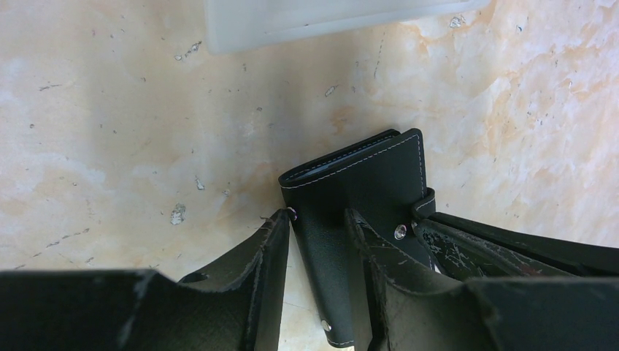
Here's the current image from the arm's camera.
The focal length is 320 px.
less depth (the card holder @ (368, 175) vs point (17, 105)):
Point (17, 105).
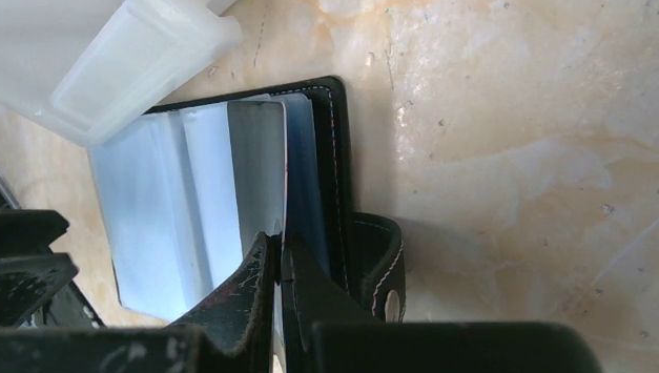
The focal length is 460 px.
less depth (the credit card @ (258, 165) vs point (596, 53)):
Point (596, 53).
